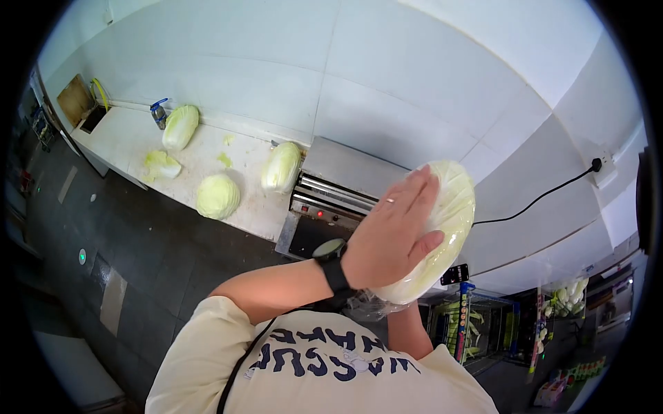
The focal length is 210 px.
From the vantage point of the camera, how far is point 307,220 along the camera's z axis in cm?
68.4

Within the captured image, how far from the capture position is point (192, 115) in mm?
820

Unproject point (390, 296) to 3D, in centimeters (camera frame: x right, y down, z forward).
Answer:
(8.6, 13.6, 27.4)

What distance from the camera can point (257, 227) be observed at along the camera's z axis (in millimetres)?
758

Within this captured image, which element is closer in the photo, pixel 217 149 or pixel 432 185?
pixel 432 185

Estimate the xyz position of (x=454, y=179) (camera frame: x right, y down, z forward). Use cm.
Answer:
(17.1, -3.0, 25.7)

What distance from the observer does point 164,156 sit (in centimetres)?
80.2

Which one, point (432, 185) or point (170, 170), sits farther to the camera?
point (170, 170)

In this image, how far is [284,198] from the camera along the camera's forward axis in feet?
2.621

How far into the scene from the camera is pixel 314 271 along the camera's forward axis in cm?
24.6

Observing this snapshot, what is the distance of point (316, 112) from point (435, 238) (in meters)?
0.712

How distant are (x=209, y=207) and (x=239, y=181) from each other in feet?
0.617

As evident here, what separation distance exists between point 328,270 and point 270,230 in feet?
1.874

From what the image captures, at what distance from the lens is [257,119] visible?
2.819ft

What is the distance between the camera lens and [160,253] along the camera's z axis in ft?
4.228

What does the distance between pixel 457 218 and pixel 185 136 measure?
1077 millimetres

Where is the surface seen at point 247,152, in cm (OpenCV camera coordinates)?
(-37.1, -22.1, 88.5)

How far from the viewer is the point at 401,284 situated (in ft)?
0.856

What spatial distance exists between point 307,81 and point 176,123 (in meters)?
0.631

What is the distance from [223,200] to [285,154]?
0.281 meters
